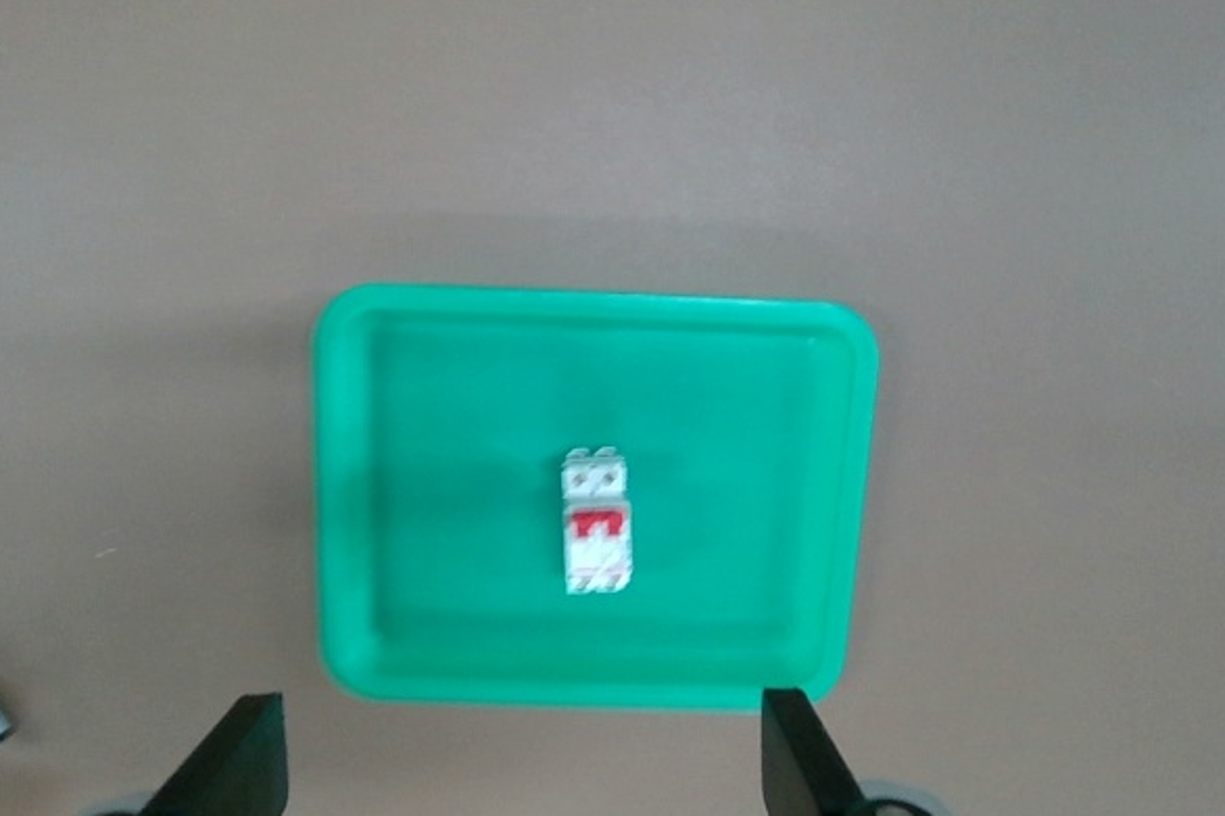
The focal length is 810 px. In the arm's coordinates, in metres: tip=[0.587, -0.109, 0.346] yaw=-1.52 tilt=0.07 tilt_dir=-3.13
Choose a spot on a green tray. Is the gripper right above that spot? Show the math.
Green tray: pixel (458, 395)
Spot straight below the gripper: (555, 403)
Gap right in the picture ≈ -0.061 m
Gap up in the picture ≈ 0.007 m
Picture right, in the arm's axes = (cos(yaw), sin(yaw)) = (cos(-1.52), sin(-1.52)) = (0.051, -0.999)
Picture up, in the arm's axes = (-sin(yaw), cos(yaw)) = (0.999, 0.051)
Move = gap right × picture right + gap up × picture up = -0.061 × (0.051, -0.999) + 0.007 × (0.999, 0.051) = (0.004, 0.061) m
Target = tip + move = (0.587, -0.109) + (0.004, 0.061) = (0.591, -0.048) m
Length of the move = √(0.004² + 0.061²) = 0.061 m
Lined up (within 0.02 m)? 0.061 ≥ 0.02, so no
